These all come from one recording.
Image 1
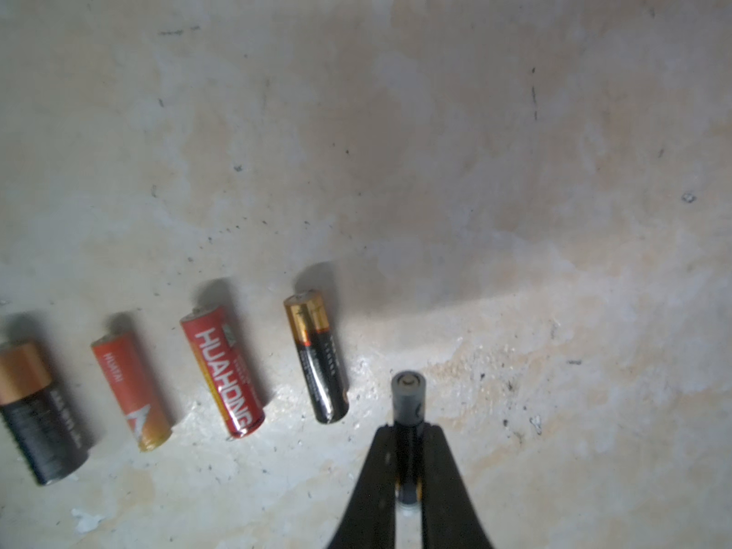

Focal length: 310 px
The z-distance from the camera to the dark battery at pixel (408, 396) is 8.0 centimetres.
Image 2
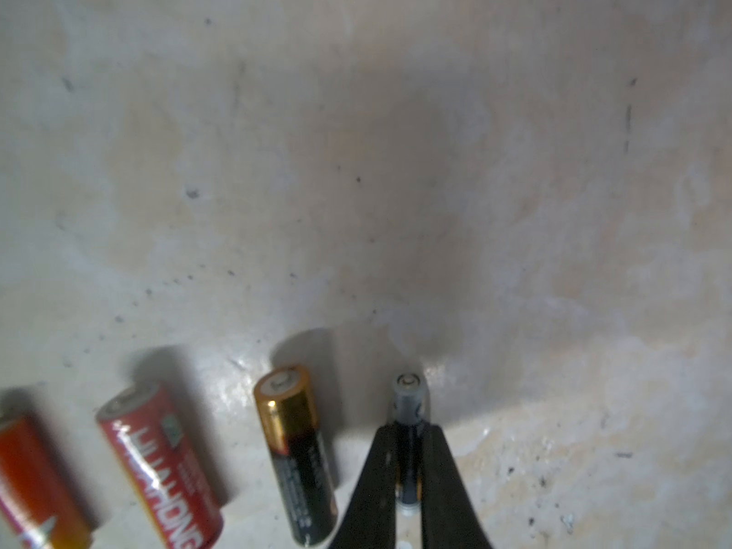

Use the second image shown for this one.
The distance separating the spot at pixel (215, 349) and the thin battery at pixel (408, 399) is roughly 5.3 centimetres.
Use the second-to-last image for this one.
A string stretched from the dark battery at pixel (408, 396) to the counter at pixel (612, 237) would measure 11.8 centimetres.
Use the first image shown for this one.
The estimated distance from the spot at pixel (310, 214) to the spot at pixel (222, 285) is 4.2 centimetres.
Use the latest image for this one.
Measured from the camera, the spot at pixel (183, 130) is 7.2 centimetres away.
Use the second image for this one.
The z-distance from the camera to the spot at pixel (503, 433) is 10.2 centimetres.
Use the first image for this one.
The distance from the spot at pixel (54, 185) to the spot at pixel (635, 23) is 21.5 centimetres.
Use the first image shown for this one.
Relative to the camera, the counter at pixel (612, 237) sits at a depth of 12.7 centimetres.
